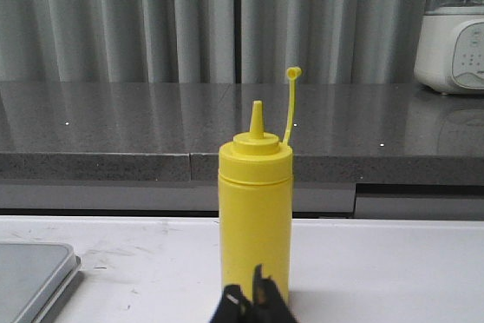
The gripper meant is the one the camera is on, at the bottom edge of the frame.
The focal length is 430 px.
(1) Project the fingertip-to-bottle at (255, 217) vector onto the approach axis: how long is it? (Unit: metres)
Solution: 0.211
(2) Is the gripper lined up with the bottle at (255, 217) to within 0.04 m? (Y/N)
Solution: N
